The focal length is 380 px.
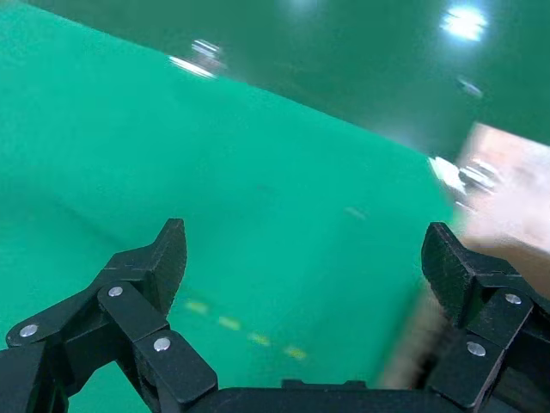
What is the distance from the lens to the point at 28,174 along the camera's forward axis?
2.419ft

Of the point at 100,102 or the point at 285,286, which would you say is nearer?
the point at 285,286

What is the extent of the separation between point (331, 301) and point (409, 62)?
398mm

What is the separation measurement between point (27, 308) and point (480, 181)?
2.414ft

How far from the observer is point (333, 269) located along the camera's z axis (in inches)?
19.92

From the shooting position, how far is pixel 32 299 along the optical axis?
2.063 feet

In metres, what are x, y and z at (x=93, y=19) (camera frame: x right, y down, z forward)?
(-0.423, -0.435, 0.880)

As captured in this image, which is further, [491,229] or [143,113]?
[143,113]

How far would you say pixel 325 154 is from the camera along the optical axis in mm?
567

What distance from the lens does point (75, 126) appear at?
0.751 metres

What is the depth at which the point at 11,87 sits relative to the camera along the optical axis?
33.51 inches

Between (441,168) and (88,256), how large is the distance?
575 mm

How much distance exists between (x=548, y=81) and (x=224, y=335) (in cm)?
58.2

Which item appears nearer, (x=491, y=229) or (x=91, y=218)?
(x=491, y=229)

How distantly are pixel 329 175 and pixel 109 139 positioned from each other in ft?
1.414

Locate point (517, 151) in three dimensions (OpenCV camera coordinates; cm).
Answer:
(33.5, -7.6, 50.8)

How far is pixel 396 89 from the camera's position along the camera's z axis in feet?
1.939

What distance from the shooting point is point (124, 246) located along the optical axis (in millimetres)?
618

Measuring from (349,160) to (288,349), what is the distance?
0.279m

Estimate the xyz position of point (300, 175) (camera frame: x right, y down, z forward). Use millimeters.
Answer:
(38, -47, 567)

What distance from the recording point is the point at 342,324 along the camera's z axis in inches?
18.84
